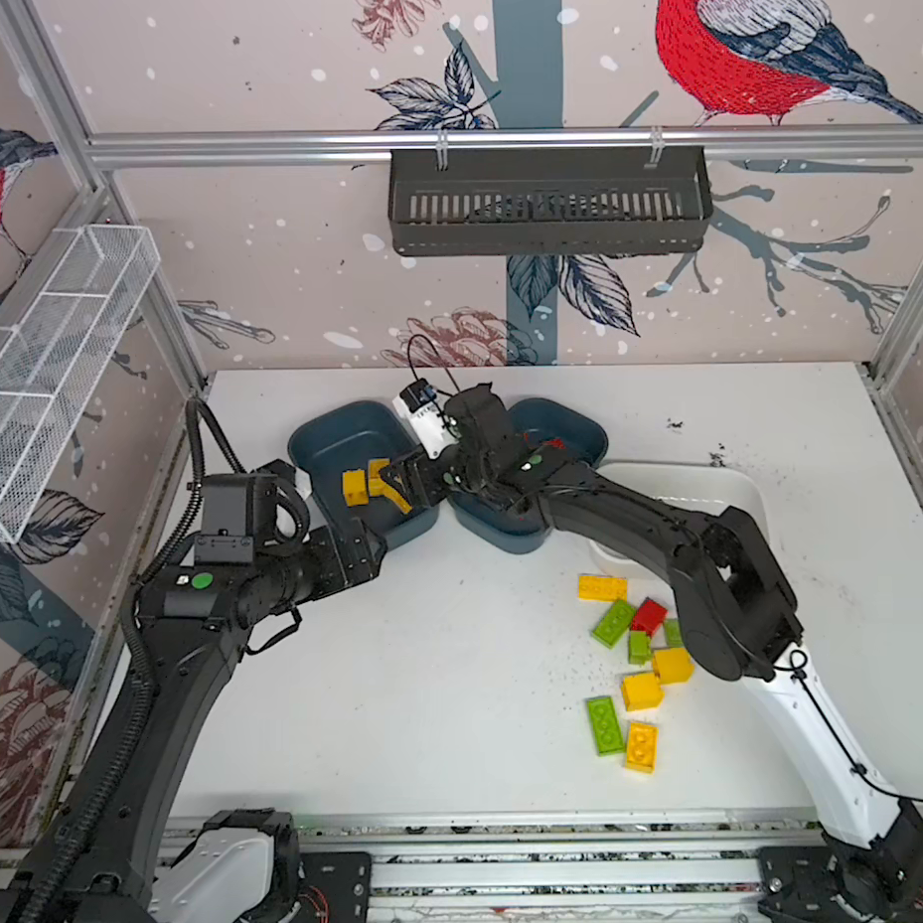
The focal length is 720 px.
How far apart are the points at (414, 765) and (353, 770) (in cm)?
7.1
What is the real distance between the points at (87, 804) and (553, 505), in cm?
45.5
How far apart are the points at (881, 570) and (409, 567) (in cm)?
65.3
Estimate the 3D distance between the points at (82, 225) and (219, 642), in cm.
67.1
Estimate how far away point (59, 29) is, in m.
0.868
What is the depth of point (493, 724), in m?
0.869
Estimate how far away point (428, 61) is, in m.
0.913
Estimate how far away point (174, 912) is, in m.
0.489
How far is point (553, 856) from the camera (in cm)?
77.5
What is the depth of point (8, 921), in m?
0.379
